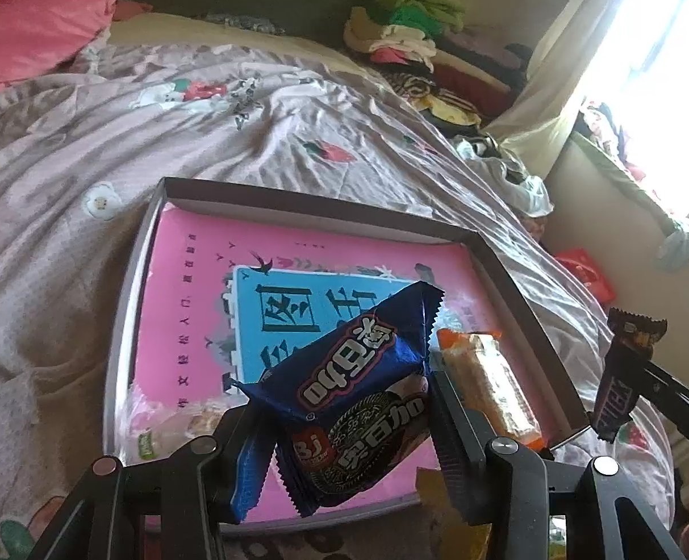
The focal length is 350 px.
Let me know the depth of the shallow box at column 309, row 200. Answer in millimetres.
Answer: I'd estimate 281 millimetres.
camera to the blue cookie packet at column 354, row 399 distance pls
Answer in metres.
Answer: Looks like 0.093 metres.
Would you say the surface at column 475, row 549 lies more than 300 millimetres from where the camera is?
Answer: nope
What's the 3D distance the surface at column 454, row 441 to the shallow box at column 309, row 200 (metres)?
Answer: I get 0.235 metres.
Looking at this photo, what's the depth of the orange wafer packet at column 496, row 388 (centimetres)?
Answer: Approximately 20.6 centimetres.
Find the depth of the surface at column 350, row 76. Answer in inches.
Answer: I'd say 31.5 inches.
